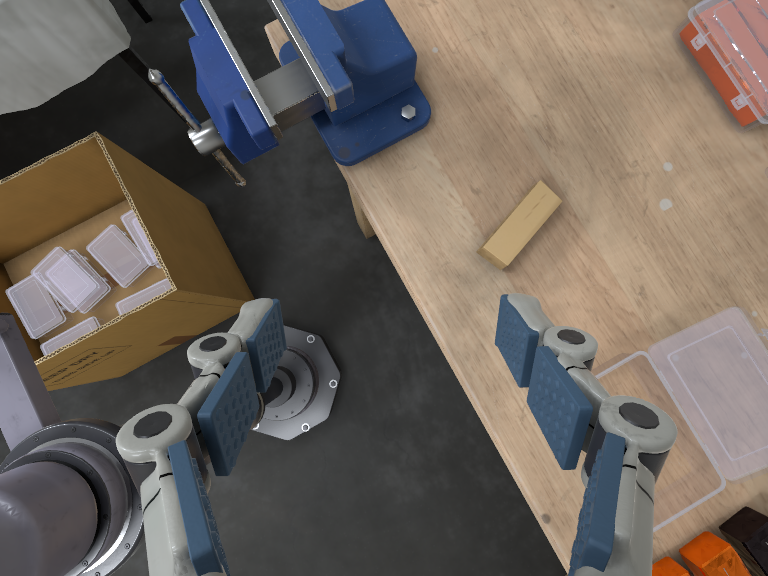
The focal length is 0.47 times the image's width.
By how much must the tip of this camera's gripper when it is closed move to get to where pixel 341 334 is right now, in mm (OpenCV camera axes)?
(-149, 143, 1166)

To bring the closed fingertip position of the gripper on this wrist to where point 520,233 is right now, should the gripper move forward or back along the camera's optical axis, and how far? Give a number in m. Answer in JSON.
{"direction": "forward", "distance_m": 0.278}

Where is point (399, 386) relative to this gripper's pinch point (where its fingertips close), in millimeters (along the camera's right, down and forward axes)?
(50, 319, 1149)

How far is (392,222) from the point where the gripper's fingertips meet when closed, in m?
0.319

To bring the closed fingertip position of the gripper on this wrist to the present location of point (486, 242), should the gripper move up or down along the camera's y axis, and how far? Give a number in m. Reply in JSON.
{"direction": "up", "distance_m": 0.068}

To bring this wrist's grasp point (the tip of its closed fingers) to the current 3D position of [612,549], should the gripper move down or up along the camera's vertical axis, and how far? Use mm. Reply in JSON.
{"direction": "down", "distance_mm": 25}

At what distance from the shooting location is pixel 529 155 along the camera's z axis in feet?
1.482

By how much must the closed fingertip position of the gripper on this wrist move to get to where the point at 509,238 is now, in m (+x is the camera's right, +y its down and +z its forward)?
(0.136, -0.072, 0.277)

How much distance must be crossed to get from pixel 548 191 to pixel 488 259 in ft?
0.325

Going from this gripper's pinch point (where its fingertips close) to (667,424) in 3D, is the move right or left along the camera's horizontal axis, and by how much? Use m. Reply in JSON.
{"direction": "right", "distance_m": 0.060}

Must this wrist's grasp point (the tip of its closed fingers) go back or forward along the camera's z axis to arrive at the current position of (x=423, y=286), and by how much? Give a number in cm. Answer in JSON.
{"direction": "forward", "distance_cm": 29.8}

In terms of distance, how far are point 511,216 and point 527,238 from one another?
1.18 inches

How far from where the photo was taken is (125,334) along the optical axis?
906mm

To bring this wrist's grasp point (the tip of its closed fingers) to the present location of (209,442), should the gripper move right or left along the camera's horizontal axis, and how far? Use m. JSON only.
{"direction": "left", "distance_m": 0.046}

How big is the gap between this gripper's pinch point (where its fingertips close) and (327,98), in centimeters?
26.8

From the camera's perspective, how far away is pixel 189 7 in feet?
1.096

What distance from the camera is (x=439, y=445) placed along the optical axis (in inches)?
49.99

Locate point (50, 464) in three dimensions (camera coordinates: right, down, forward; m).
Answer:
(-0.320, 0.169, 0.362)

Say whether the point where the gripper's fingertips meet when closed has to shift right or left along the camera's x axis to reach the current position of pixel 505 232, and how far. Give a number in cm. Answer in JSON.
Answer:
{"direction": "right", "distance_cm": 13.1}

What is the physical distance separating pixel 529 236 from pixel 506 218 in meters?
0.033
